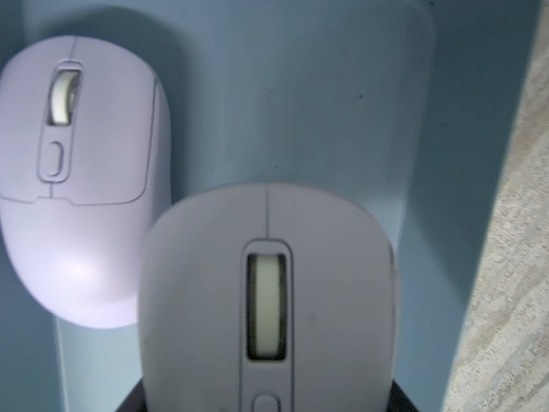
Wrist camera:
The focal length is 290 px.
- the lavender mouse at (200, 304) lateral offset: 1.3cm left
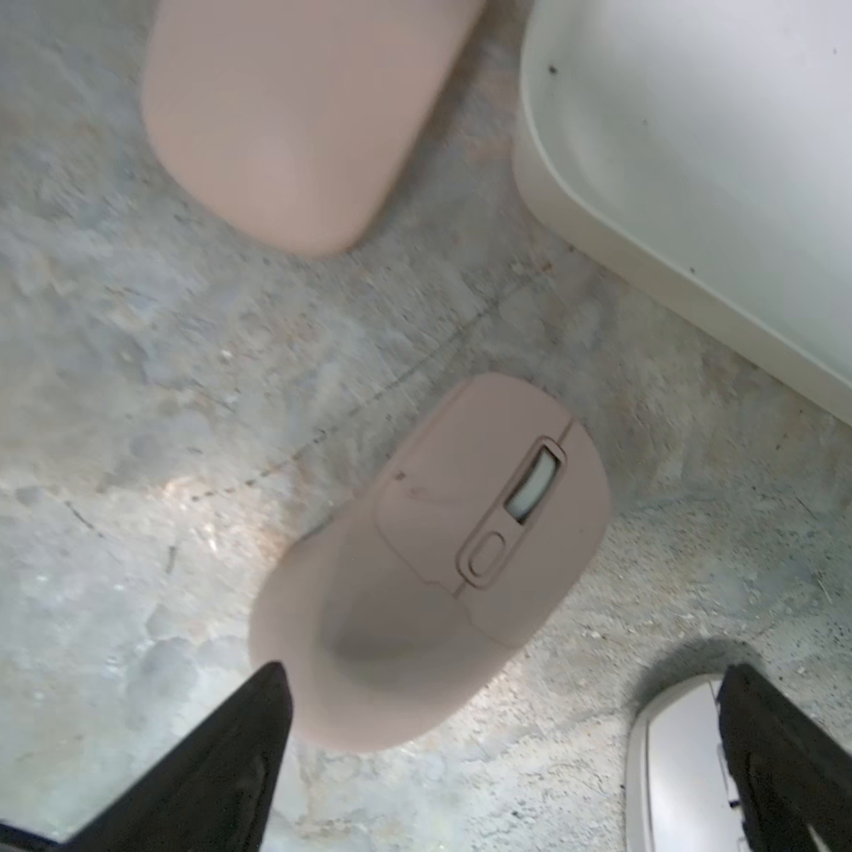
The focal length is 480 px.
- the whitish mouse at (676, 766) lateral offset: 5.4cm right
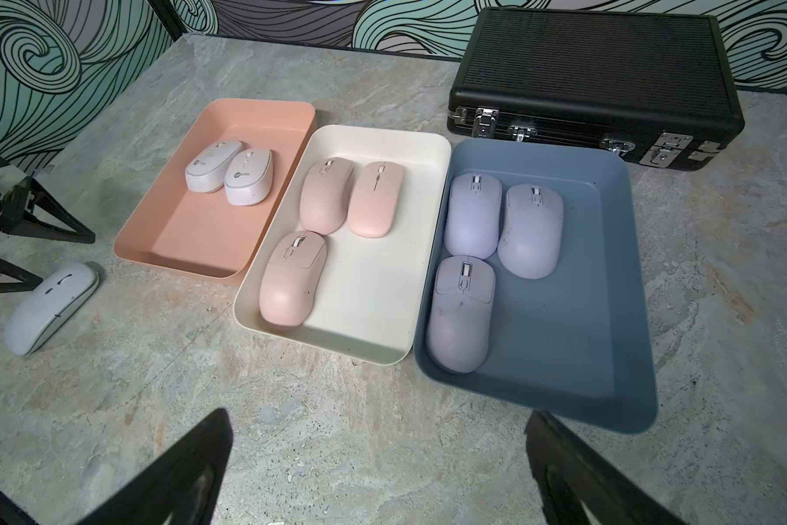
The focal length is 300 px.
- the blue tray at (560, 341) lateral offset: 18.0cm right
